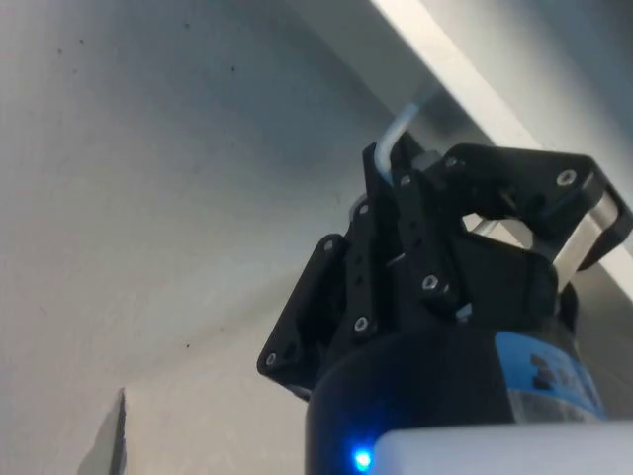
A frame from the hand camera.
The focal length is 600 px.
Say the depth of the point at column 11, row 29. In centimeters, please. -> About 43.0 cm.
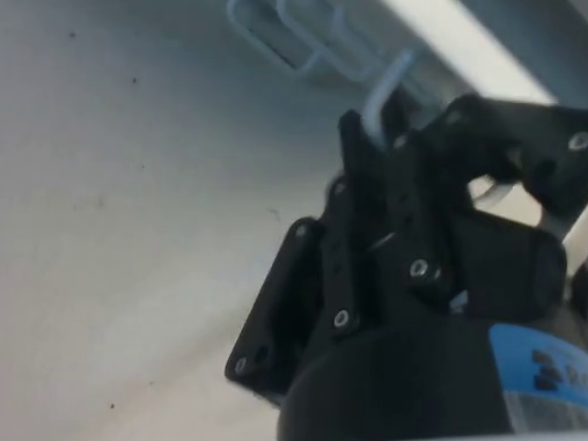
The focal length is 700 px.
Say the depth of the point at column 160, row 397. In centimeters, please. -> About 55.7 cm.
